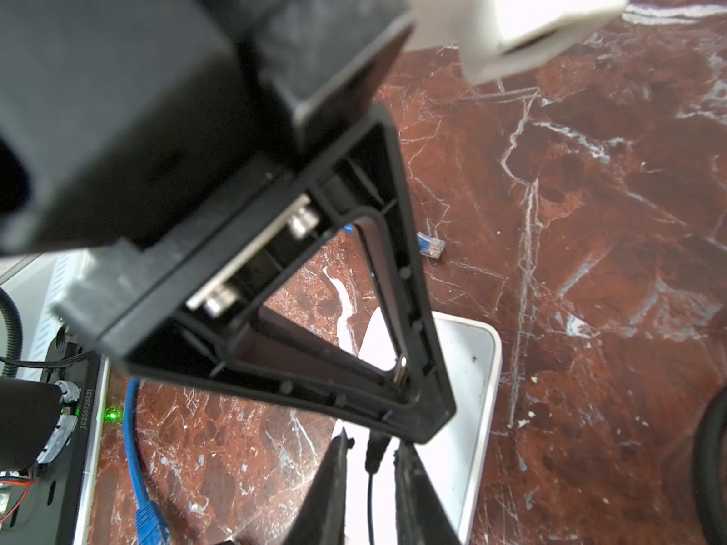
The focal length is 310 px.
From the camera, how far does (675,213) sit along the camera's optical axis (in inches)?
6.21

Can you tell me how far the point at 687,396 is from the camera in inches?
5.01

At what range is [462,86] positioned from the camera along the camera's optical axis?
0.26m

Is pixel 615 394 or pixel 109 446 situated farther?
pixel 109 446

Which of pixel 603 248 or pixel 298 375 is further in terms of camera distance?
pixel 603 248

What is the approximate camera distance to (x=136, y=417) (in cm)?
25.0

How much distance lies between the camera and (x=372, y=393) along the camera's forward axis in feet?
0.27

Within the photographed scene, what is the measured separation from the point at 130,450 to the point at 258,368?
0.25 metres

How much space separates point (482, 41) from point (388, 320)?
0.07m

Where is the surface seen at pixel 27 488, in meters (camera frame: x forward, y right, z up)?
(0.249, -0.271, -0.163)

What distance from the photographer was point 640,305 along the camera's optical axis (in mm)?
147

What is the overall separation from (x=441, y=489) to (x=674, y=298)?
0.14m

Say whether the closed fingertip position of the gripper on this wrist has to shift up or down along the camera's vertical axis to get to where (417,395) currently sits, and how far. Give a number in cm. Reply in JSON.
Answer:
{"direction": "up", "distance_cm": 2.0}

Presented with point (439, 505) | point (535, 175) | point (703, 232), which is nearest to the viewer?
point (439, 505)

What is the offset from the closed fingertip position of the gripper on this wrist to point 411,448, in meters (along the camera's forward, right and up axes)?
(-0.010, 0.013, 0.006)

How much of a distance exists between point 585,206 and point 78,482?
40.0 cm

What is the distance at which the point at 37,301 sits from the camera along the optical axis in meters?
0.40

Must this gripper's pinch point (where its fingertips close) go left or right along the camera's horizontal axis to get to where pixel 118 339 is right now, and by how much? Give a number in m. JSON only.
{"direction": "left", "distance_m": 0.041}

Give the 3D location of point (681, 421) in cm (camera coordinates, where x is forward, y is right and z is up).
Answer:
(12.5, 13.1, -5.7)

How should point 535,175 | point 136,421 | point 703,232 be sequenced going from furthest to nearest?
point 136,421 → point 535,175 → point 703,232

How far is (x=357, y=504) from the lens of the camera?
5.93 inches

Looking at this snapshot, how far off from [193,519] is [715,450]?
256mm

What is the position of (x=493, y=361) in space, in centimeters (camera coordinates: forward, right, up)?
(14.2, 6.0, -3.9)

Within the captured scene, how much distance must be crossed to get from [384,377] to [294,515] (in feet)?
0.42

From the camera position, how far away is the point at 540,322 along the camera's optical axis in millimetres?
161

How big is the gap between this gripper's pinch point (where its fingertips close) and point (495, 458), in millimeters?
86

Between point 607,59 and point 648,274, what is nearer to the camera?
point 648,274
